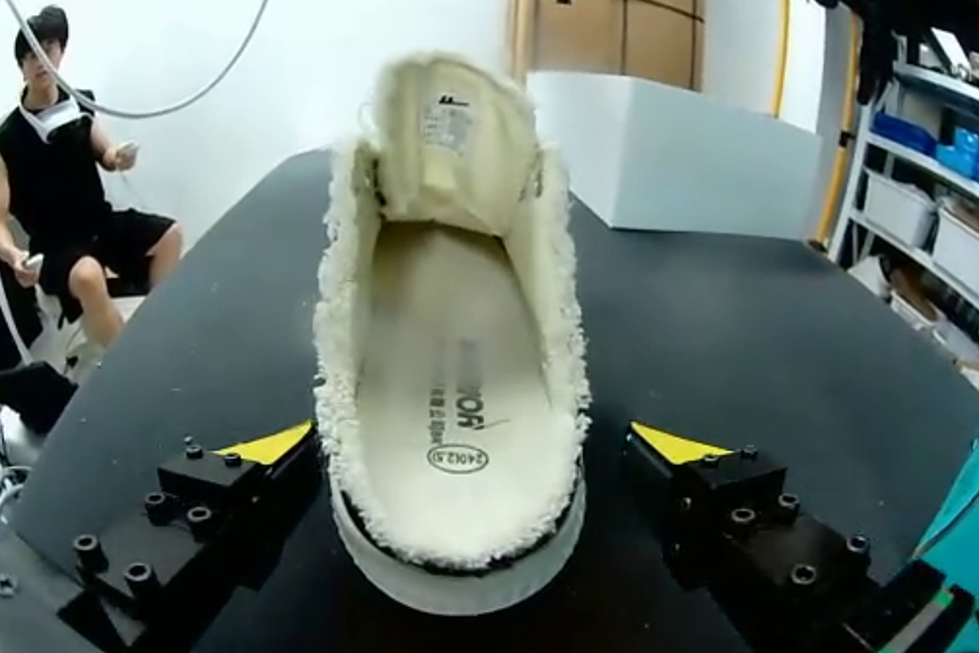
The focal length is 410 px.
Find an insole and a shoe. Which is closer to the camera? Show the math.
Insole: at (467, 467), depth ~ 10.6 cm
Shoe: at (455, 391), depth ~ 13.4 cm
Compare the depths: 10.6 < 13.4
Closer to the camera: insole
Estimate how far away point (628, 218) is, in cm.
36.5
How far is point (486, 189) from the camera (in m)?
0.188
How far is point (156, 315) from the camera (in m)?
0.205
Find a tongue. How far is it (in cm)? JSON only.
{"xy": [459, 142], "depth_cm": 18.4}
